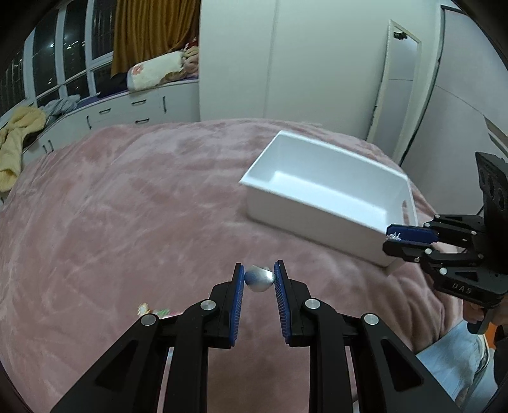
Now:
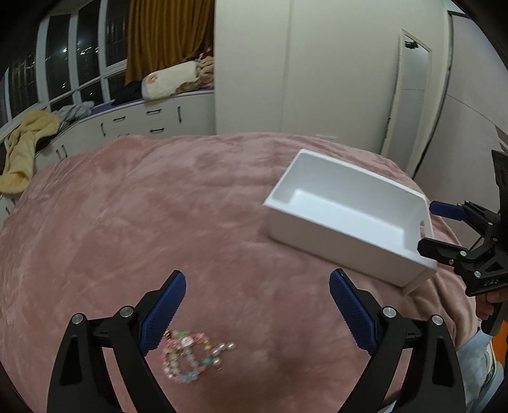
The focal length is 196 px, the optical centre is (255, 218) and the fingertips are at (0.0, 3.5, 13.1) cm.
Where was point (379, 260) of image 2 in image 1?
[362, 239]
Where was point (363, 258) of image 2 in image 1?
[343, 236]
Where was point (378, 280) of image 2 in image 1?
[360, 260]
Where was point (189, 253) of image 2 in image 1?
[170, 233]
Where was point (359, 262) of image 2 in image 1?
[341, 240]
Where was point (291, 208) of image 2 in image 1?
[268, 186]
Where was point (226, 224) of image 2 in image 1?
[206, 205]
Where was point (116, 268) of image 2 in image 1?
[99, 252]
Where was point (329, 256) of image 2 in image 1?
[308, 234]
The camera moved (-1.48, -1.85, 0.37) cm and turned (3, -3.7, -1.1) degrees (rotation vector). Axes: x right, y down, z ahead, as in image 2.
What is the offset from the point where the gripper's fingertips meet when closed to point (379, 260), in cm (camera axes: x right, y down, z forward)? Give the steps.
In image 1: (362, 239)
Lens distortion: too large to triangulate
Estimated depth ≈ 24.5 cm
Right of the camera ≈ 18.6 cm
Down from the camera ≈ 6.3 cm
Offset = (right, down, depth) - fingertips = (18.6, 6.3, 24.5) - (0.0, 3.5, 13.1) = (18.6, 2.8, 11.4) cm
If I closed now, would that point be between the fingertips? no
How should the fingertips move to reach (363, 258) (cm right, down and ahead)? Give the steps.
In image 1: (343, 236)
Lens distortion: too large to triangulate
Estimated depth ≈ 26.1 cm
Right of the camera ≈ 16.4 cm
Down from the camera ≈ 6.1 cm
Offset = (right, down, depth) - fingertips = (16.4, 6.1, 26.1) - (0.0, 3.5, 13.1) = (16.4, 2.6, 13.0) cm
If I closed now, would that point be between the fingertips? no
